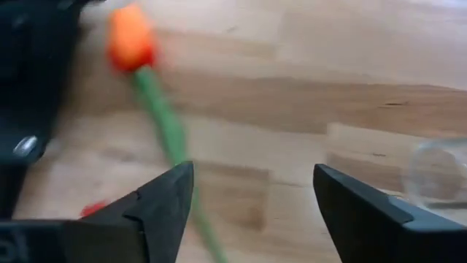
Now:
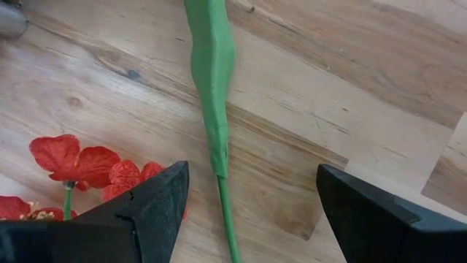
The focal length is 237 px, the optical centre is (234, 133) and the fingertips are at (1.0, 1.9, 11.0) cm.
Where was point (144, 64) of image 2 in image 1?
[132, 150]
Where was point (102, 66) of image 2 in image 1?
[109, 159]
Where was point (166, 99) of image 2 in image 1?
[148, 168]
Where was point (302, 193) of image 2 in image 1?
[248, 201]
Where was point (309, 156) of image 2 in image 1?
[244, 177]
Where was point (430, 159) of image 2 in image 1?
[320, 155]
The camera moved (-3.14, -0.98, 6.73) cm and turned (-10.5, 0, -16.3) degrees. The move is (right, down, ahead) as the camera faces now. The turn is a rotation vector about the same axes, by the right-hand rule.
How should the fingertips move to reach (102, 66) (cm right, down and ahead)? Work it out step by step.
Same point in image 1: (109, 159)
Lens distortion: small
Without the rotation = (109, 159) rotated by (10.5, 0, 16.3) degrees = (112, 79)
Disparity in y = 79 - 66 = 13 px
Pixels from centre = 79 - 133 = -54 px
Depth = (focal length * move down - pixels from centre * move ahead) / disparity = (237 * (-0.98) - (-54) * 6.73) / 13 = (-232.26 - (-363.42)) / 13 = 131.16 / 13 = 10.1 cm
Right of the camera = (x - centre x) * depth / focal length = (102 - 234) * 10.1 / 237 = -5.6 cm
Down from the camera = (y - centre y) * depth / focal length = (66 - 133) * 10.1 / 237 = -2.9 cm
Offset = (right, down, depth) - fingertips = (-5.6, -2.9, 10.1) - (1.0, 1.9, 11.0) = (-6.6, -4.8, -0.9) cm
Between the fingers? no
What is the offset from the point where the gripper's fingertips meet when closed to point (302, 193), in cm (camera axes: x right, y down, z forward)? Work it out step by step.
Same point in image 1: (248, 201)
Lens distortion: small
Without the rotation = (248, 201) rotated by (10.5, 0, 16.3) degrees = (235, 158)
Disparity in x = 235 - 302 = -67 px
Pixels from centre = 235 - 234 = 1 px
Depth = (focal length * move right - pixels from centre * move ahead) / disparity = (237 * (-3.14) - 1 * 6.73) / (-67) = (-744.18 - 6.73) / (-67) = -750.91 / (-67) = 11.2 cm
Right of the camera = (x - centre x) * depth / focal length = (302 - 234) * 11.2 / 237 = 3.2 cm
Down from the camera = (y - centre y) * depth / focal length = (193 - 133) * 11.2 / 237 = 2.8 cm
Offset = (right, down, depth) - fingertips = (3.2, 2.8, 11.2) - (1.0, 1.9, 11.0) = (2.2, 0.9, 0.2) cm
Between the fingers? maybe
